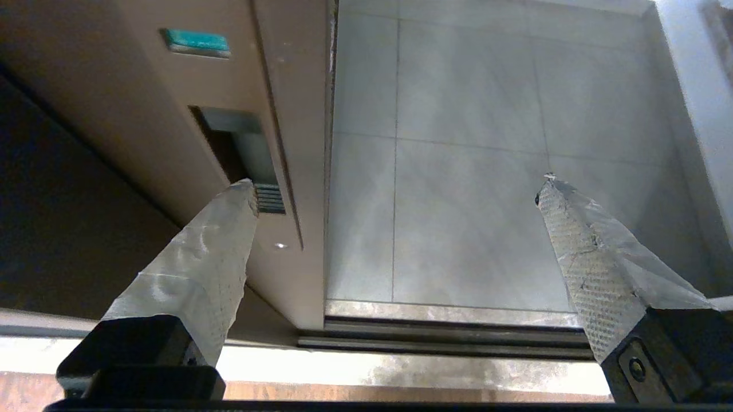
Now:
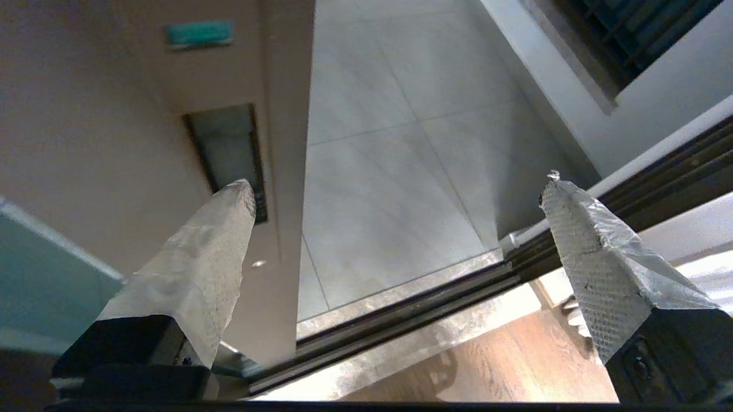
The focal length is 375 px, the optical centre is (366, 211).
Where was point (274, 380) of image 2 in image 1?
[321, 343]
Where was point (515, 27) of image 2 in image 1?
[701, 87]
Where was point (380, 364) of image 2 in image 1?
[420, 373]
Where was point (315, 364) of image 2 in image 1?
[362, 345]
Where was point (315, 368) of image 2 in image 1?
[360, 349]
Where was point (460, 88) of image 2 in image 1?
[606, 135]
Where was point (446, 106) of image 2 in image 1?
[583, 149]
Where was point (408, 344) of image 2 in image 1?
[454, 366]
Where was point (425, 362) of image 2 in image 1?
[464, 391]
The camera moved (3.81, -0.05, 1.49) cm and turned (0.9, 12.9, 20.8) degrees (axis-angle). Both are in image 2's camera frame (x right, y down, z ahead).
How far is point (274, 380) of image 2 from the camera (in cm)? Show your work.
In image 1: (321, 343)
Lens distortion: small
Without the rotation = (321, 343) rotated by (-0.9, -12.9, -20.8) degrees = (288, 378)
Parallax in x = 288 - 274 = 14 px
Pixels from centre = 288 - 366 = -78 px
Depth = (focal length · move right - pixels from centre · move ahead) / parallax = (375 · 3.81 - (-78) · 1.49) / 14 = (1428.75 - (-116.22)) / 14 = 1544.97 / 14 = 110.4 cm
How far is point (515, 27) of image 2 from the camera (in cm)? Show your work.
In image 1: (701, 87)
Lens distortion: small
Without the rotation = (701, 87) rotated by (-0.9, -12.9, -20.8) degrees = (521, 28)
Parallax in x = 521 - 515 = 6 px, too small to triangulate
Depth ≈ 167.3 cm
